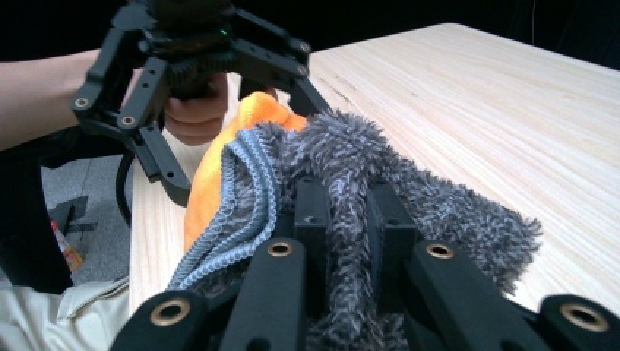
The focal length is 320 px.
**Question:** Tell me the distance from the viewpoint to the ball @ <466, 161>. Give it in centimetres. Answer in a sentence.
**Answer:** This image doesn't seem to have a ball in it.

**Question:** From the camera's point of view, which is nearer: the spot at pixel <192, 16> or the spot at pixel <557, 50>? Tell me briefly.
**Answer:** The spot at pixel <192, 16> is closer.

**Question:** Point to the grey cloth, then give the depth in centimetres.
**Answer:** <366, 182>, 9.0 centimeters

**Question:** If I'm looking through this camera, how far away is the spot at pixel <63, 268> (centimetres)? Tell me briefly.
**Answer:** The depth is 45.3 centimeters.

